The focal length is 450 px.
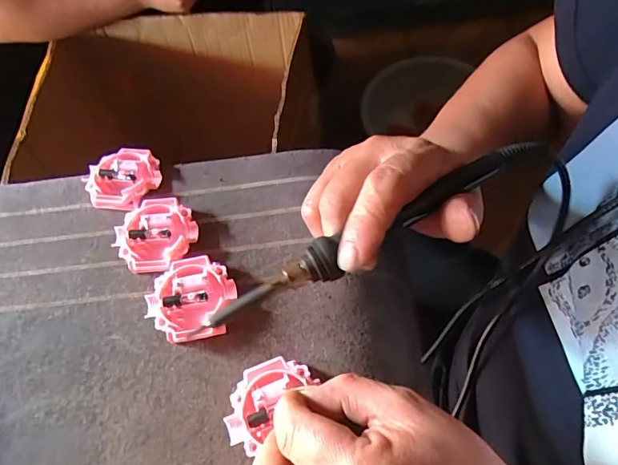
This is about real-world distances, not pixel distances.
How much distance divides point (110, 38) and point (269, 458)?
0.714 meters

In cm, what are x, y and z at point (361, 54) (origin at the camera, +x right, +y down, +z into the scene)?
(15.2, -51.8, 130.7)

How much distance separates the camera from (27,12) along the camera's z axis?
63.9cm

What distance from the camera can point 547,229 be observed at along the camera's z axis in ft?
0.992

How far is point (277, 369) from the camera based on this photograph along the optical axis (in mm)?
257

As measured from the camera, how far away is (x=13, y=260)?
318mm

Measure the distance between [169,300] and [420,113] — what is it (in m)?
1.041

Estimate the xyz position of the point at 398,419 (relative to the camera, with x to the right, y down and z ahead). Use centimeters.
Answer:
(4.1, 8.6, 20.6)

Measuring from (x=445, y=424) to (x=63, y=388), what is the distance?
0.730 feet

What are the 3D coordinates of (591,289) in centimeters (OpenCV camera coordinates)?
(16.9, 3.4, 27.0)

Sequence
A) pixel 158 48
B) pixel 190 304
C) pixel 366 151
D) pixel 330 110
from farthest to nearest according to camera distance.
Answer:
pixel 330 110 → pixel 158 48 → pixel 190 304 → pixel 366 151

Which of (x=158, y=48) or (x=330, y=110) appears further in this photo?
(x=330, y=110)

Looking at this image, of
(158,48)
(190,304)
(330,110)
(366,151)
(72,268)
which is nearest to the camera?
(366,151)

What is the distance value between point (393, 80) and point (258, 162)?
2.951ft

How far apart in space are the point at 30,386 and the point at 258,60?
0.622 m

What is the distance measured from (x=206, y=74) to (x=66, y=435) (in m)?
0.643

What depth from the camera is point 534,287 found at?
0.320m

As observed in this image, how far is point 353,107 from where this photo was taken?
113.7 centimetres

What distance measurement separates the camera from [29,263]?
0.316 meters

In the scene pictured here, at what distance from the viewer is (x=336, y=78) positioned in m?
1.050

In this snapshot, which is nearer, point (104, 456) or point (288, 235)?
point (104, 456)

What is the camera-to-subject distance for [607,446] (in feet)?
0.803
